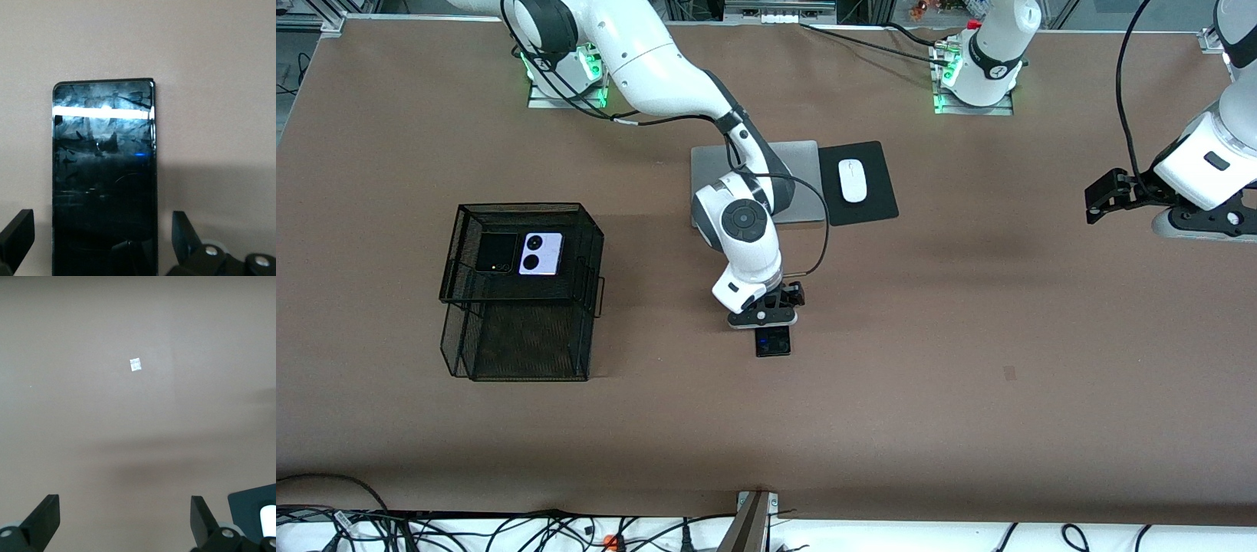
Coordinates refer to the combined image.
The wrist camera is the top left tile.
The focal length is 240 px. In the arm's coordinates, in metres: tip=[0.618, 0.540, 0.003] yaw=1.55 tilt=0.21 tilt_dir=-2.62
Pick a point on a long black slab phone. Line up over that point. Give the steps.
Long black slab phone: at (104, 179)
Going straight down, the gripper lands at: (105, 216)
Gap right in the picture: about 0.001 m
Gap up in the picture: about 0.026 m
Picture right, in the arm's axes = (cos(yaw), sin(yaw)) = (cos(1.55), sin(1.55)) = (0.021, 1.000)
Picture up, in the arm's axes = (-sin(yaw), cos(yaw)) = (-1.000, 0.021)
Move = gap right * picture right + gap up * picture up = 0.001 * (0.021, 1.000) + 0.026 * (-1.000, 0.021) = (-0.026, 0.002) m
Goal = tip + move = (0.618, 0.540) + (-0.026, 0.002) = (0.592, 0.542) m
Length of the move = sqrt((-0.026)^2 + 0.002^2) = 0.026 m
Already lined up (within 0.02 m)? 0.026 >= 0.02, so no
